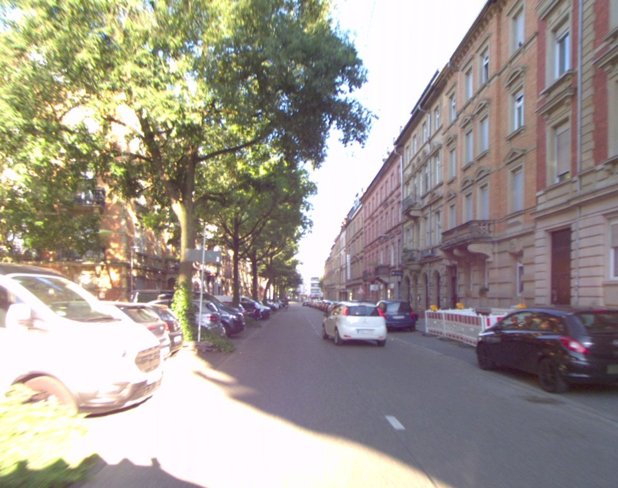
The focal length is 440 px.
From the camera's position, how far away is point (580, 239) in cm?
1511

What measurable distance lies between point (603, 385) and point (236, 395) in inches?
235

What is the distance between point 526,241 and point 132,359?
17.4m

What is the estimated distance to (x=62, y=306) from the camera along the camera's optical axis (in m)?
5.60

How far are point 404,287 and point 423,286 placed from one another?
561 cm

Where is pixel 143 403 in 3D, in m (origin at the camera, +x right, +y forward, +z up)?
(-2.17, 5.46, -2.07)

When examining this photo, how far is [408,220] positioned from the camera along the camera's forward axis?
35.6 m

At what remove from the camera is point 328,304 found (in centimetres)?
5701

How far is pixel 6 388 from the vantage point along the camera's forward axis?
15.3ft

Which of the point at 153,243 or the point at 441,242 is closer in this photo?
the point at 441,242

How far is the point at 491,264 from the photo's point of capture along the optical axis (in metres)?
21.4

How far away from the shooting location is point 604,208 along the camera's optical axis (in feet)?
46.2

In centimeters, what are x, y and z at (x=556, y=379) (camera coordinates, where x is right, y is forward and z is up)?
(402, 719, -222)

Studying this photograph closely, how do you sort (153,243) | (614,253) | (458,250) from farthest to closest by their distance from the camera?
(153,243) > (458,250) > (614,253)

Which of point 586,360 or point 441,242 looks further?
point 441,242

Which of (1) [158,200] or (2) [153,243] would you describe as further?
(2) [153,243]

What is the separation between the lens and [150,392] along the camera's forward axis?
18.3 ft

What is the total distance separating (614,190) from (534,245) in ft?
16.1

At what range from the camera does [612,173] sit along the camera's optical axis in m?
13.8

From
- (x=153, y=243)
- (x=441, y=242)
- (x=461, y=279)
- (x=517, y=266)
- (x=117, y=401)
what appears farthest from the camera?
(x=153, y=243)

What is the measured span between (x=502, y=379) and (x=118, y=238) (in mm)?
23684

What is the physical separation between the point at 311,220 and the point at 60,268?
50.6 ft

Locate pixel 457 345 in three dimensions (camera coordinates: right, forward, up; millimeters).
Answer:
(5306, 15838, -3710)
